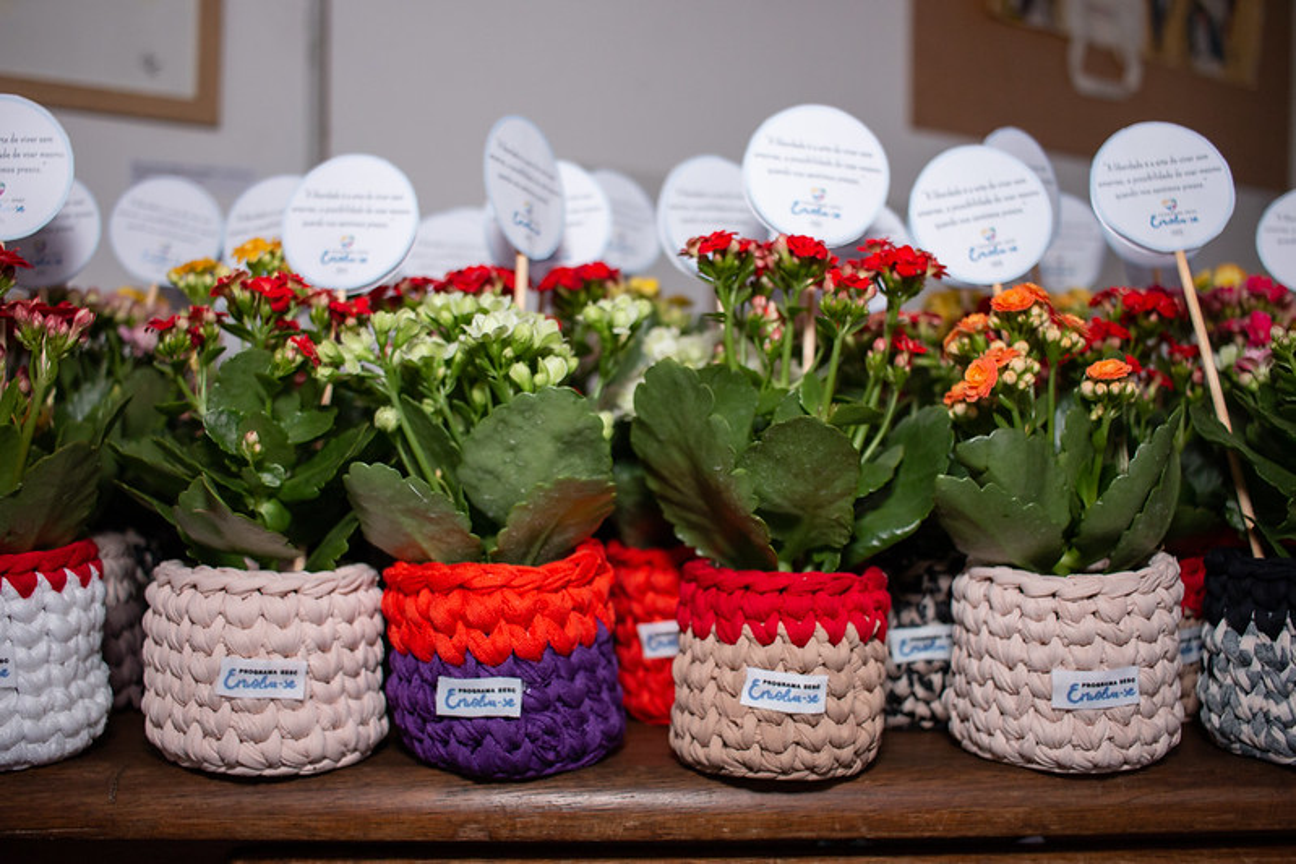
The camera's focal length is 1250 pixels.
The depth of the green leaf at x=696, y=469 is 57.7 centimetres.
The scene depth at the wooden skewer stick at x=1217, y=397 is 64.3 centimetres.
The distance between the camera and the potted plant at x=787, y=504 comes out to 57.8 centimetres.
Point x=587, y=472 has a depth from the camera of 57.9 centimetres.
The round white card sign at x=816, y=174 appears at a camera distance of 66.4 centimetres.
